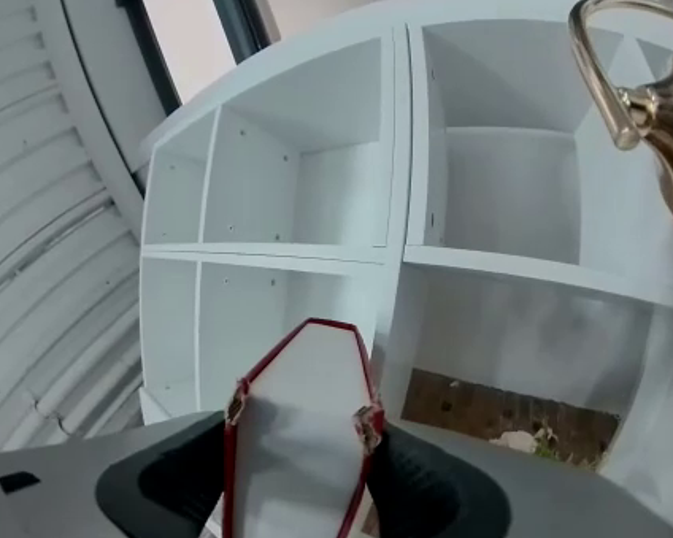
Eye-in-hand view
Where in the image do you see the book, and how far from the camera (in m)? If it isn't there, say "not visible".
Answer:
column 294, row 451, 0.082 m
